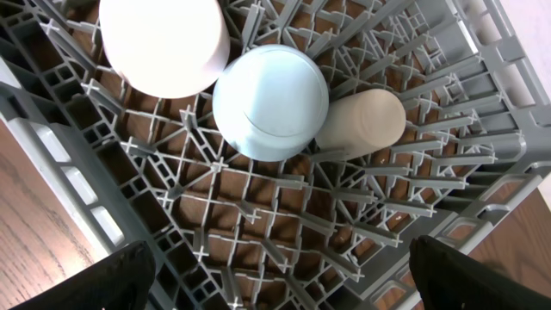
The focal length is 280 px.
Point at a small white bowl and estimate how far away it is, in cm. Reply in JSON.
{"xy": [270, 98], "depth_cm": 25.2}
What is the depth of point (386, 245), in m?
0.36
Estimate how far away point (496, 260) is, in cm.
42.8
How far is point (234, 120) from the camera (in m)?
0.25
